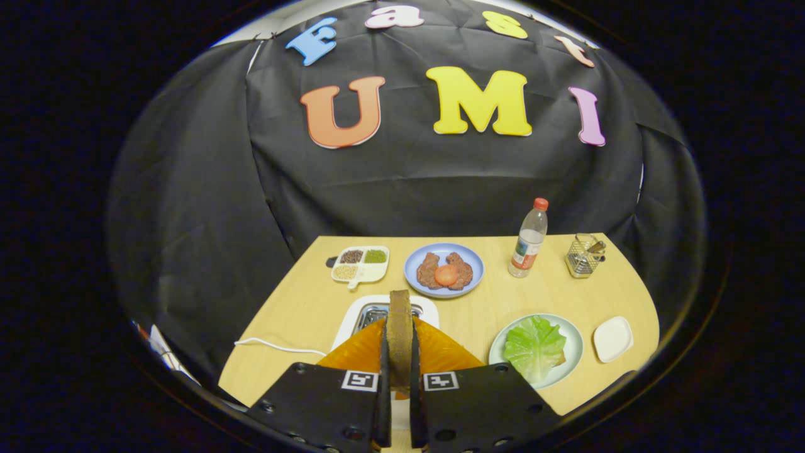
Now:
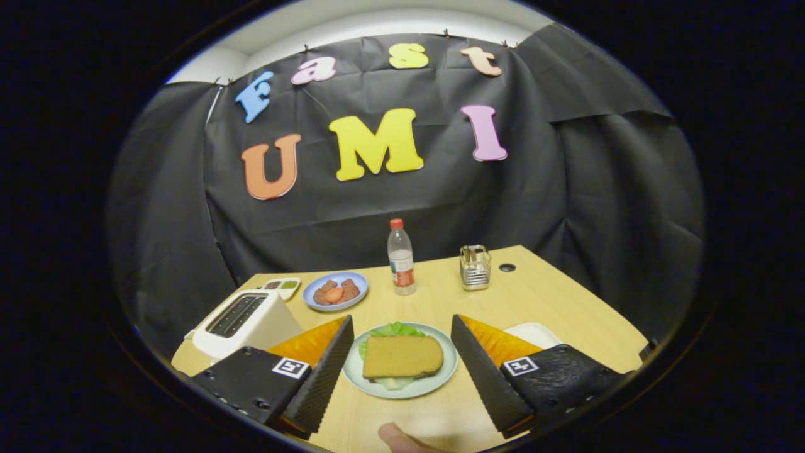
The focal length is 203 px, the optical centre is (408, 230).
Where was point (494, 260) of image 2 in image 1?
[584, 247]
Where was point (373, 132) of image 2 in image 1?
[481, 88]
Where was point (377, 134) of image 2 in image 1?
[485, 91]
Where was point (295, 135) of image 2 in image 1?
[378, 78]
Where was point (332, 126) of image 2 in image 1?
[430, 73]
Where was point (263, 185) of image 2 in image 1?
[333, 132]
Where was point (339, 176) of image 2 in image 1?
[437, 128]
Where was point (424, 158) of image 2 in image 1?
[532, 127]
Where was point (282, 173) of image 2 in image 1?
[360, 119]
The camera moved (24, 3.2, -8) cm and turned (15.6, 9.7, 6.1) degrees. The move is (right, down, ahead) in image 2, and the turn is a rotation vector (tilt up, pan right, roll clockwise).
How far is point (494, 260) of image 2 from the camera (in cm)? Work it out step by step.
Match in image 1: (584, 247)
Lens distortion: too large to triangulate
Estimated depth ~ 64.0 cm
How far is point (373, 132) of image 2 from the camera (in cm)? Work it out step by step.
Match in image 1: (481, 88)
Lens distortion: too large to triangulate
Estimated depth ~ 72.6 cm
